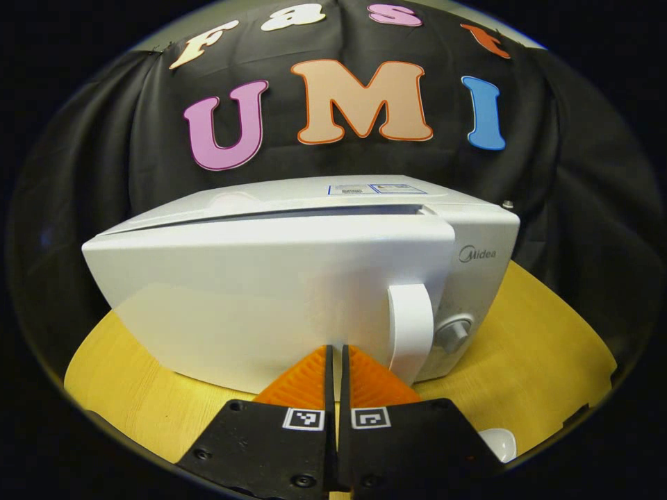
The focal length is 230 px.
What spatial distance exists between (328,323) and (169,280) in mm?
110

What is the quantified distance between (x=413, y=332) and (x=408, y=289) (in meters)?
0.026

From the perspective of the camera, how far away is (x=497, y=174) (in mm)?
479

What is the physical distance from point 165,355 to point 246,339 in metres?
0.158

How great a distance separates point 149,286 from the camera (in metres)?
0.121

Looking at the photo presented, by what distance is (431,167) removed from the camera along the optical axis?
1.623 ft

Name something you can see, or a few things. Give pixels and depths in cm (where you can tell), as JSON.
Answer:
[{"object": "microwave door", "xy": [267, 292], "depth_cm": 11.5}, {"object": "yellow table", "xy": [545, 347]}]

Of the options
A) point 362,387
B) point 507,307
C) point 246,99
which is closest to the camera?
point 362,387

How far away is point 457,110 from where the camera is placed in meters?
0.412

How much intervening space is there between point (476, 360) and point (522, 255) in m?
0.618

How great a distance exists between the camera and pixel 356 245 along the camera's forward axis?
0.102 m

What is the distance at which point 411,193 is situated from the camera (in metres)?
0.170

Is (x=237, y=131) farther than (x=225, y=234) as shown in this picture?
Yes

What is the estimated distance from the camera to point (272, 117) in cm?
46.0

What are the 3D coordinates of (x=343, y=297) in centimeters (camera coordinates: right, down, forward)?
(0.5, 2.9, 11.6)

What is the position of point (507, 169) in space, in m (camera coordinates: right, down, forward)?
(0.512, -0.276, 0.464)

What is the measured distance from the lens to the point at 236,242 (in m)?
0.103

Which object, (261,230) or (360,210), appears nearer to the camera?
(261,230)
